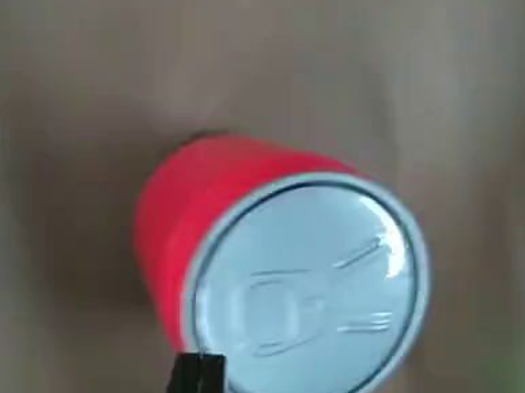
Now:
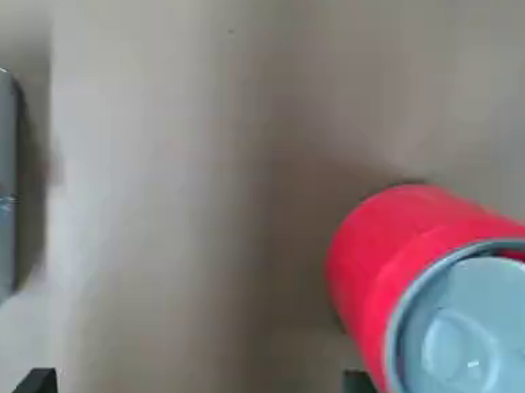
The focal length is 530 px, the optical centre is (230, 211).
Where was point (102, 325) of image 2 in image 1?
out of view
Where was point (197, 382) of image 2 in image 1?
out of view
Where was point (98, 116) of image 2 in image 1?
out of view
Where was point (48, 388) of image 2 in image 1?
on the gripper
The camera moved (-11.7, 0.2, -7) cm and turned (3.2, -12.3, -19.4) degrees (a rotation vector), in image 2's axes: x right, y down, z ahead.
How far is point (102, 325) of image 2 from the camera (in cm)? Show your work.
Same point in image 1: out of view, so can't triangulate
Estimated depth ≈ 60.0 cm
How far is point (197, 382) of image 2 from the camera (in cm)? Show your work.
Same point in image 1: out of view, so can't triangulate
Estimated depth ≈ 61.2 cm
